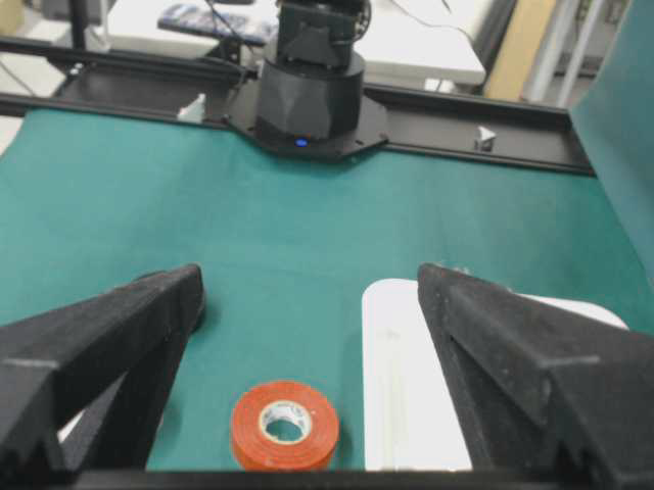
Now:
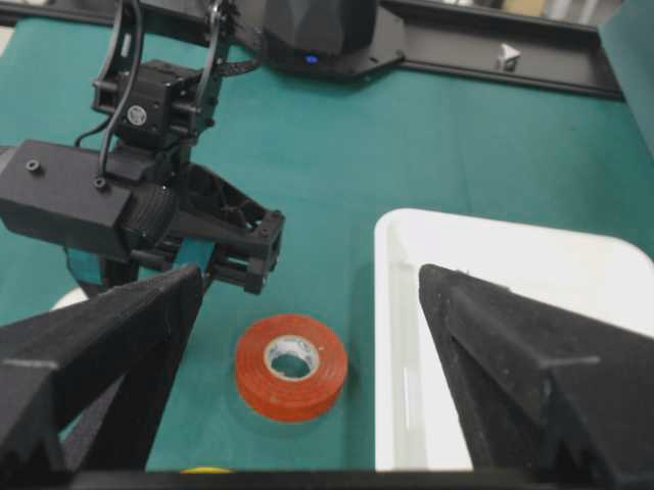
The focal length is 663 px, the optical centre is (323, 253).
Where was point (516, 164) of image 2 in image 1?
[495, 237]
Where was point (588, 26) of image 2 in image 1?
[560, 108]
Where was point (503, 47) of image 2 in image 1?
[479, 129]
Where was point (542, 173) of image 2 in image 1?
[519, 244]
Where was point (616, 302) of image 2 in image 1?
hidden
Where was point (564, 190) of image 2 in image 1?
[541, 260]
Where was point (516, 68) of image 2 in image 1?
[493, 149]
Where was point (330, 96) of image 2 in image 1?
[319, 177]
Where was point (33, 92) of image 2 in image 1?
[40, 177]
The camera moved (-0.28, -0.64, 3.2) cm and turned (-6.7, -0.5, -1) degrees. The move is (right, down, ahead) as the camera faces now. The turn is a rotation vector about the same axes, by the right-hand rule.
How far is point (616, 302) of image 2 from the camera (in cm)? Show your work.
Same point in image 1: hidden, so can't triangulate
Depth ≈ 52.1 cm
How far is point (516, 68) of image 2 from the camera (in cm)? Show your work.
Same point in image 1: (493, 149)
Lens distortion: small
Without the rotation = (493, 149) rotated by (6.7, 0.5, 1) degrees = (506, 71)
Shift in x = 506 - 516 = -10 px
Pixels from centre = 506 - 323 = 183 px
Depth = (focal length · move right - pixels from centre · move ahead) / shift = (663 · (-0.28) - 183 · 3.2) / (-10) = (-185.64 - 585.6) / (-10) = -771.24 / (-10) = 77.1 cm
